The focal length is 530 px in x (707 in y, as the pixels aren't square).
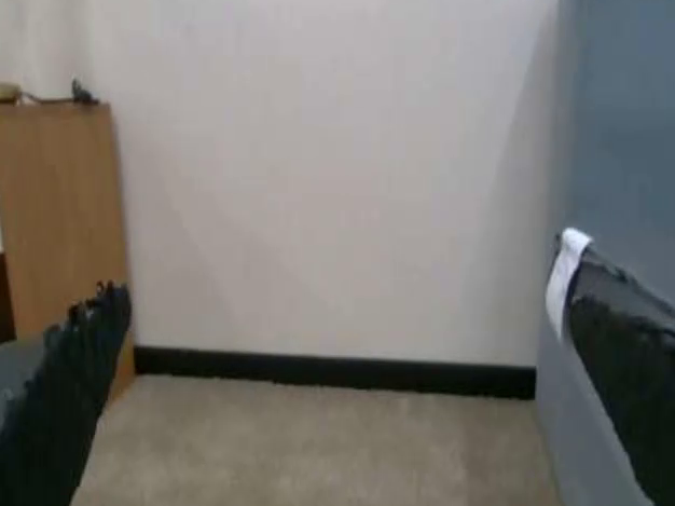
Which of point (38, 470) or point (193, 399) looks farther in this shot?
point (193, 399)

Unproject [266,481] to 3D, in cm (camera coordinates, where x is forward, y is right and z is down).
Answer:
(81.1, -11.1, 27.1)

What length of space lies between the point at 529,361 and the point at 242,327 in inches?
22.71

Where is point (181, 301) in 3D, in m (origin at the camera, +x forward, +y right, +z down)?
(1.125, -0.338, 0.080)

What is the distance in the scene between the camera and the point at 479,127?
985mm

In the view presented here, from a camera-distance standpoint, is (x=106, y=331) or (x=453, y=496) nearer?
(x=106, y=331)

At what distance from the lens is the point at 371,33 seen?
0.995m

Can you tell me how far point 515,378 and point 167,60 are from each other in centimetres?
83.4

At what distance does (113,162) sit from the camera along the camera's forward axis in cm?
107.6

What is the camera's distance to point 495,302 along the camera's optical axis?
102.2 centimetres

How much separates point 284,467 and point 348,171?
439 mm

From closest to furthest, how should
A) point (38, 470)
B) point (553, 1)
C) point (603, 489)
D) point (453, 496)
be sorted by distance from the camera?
point (38, 470)
point (603, 489)
point (453, 496)
point (553, 1)

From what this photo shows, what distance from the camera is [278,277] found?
1.084 m

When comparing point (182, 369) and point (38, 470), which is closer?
point (38, 470)

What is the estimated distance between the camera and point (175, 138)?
3.557ft

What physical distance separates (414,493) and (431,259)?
1.189 ft

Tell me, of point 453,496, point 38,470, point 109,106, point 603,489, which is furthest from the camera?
point 109,106

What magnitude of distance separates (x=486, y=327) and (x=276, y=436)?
431 mm

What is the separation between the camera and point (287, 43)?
1023mm

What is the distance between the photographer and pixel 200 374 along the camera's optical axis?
3.711ft

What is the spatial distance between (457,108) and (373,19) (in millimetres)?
194

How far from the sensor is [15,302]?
79.6 centimetres

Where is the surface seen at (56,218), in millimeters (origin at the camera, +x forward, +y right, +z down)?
(899, -491, -45)
